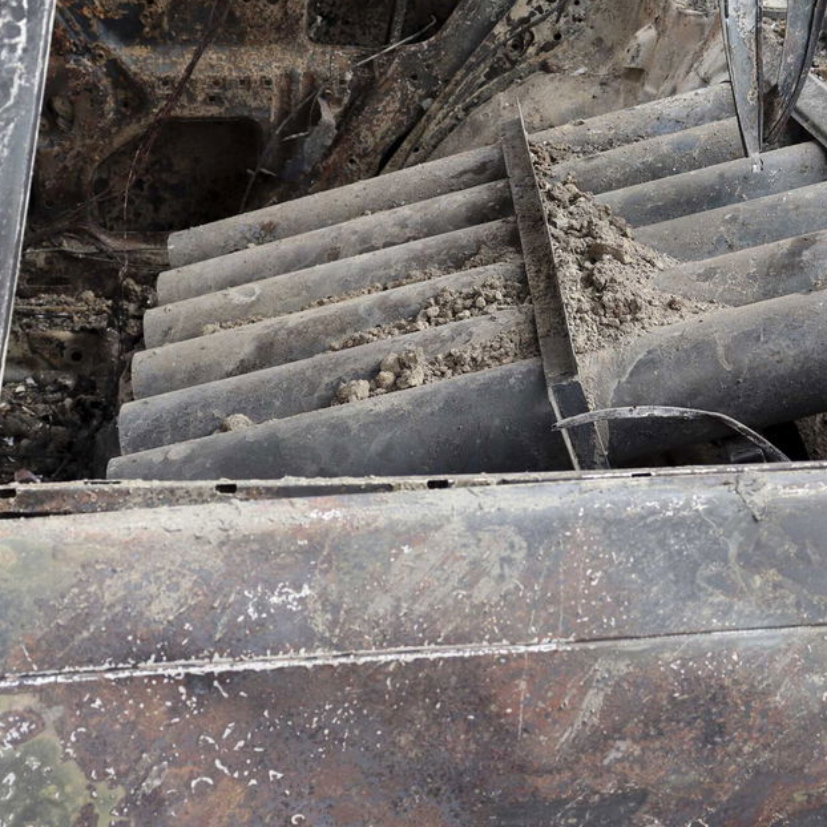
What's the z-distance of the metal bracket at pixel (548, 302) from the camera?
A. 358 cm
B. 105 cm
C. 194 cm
C
